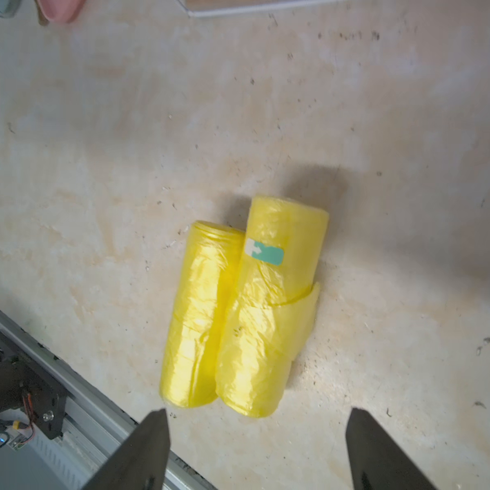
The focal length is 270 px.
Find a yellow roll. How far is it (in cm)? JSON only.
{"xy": [214, 242], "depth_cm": 19.1}
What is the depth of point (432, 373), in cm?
17.4
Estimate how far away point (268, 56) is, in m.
0.21
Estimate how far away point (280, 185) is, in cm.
21.4
